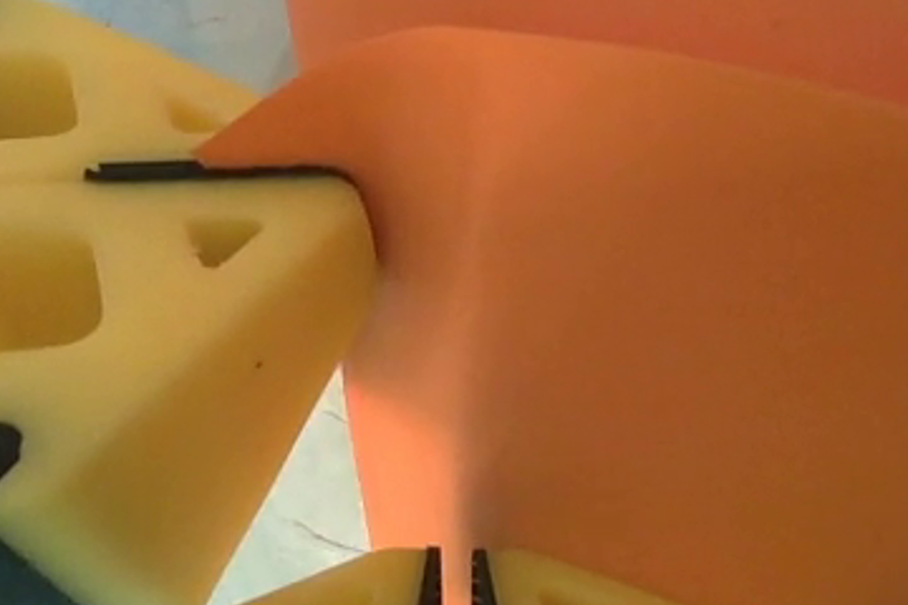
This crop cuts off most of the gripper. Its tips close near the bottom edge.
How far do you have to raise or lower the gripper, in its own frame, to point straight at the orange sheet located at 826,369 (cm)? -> up: 3.8 cm
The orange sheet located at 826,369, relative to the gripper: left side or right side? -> right
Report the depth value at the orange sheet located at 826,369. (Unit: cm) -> roughly 6.1 cm
